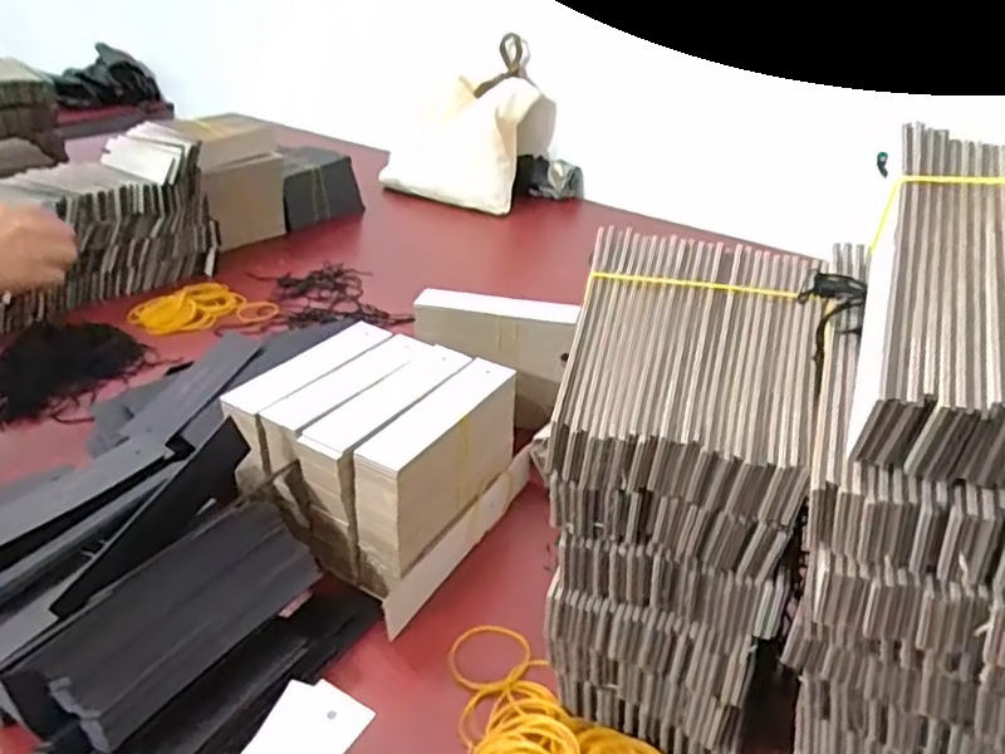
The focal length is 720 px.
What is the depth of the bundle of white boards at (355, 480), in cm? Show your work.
Edges: (514, 371), (326, 569)
Physical size ≈ 18.4 cm
Size in pixels = √((514 − 326)² + (569 − 371)²) = 273 px
Distance from the camera = focal length × physical size / size in pixels = 720 × 18.4 / 273 = 48.5 cm
